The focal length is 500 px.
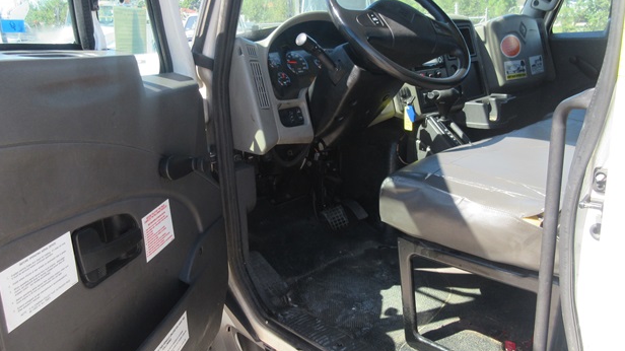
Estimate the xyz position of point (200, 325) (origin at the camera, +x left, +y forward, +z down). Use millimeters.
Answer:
(310, 1375, 413)

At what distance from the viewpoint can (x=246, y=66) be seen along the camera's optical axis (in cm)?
159

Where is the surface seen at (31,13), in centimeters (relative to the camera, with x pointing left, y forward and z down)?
(65, 114, -37)

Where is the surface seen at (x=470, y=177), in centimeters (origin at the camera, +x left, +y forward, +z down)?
(-43, 137, 0)

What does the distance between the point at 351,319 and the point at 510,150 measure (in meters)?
0.77

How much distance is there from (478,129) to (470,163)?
4.72 ft

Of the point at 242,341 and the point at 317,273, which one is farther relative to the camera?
the point at 317,273

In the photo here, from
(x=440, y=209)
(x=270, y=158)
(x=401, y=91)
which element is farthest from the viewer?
(x=401, y=91)

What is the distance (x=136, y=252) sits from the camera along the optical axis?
3.70ft

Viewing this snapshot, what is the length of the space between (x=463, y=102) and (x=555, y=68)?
0.70m

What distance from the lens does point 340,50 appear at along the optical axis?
1.79m

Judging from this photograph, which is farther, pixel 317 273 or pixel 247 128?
pixel 317 273

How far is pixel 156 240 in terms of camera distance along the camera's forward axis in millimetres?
1194

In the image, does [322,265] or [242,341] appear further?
[322,265]

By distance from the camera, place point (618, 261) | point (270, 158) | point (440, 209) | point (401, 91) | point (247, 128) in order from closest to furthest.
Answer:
point (618, 261)
point (440, 209)
point (247, 128)
point (270, 158)
point (401, 91)

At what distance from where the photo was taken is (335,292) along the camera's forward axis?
1.89 metres

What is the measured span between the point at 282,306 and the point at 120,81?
88 cm

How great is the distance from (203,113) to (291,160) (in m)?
0.67

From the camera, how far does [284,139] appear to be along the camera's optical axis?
176 centimetres

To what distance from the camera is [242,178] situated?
1.60 m

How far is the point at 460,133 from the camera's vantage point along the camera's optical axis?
2461 millimetres

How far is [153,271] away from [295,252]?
1050 mm

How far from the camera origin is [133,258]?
112cm
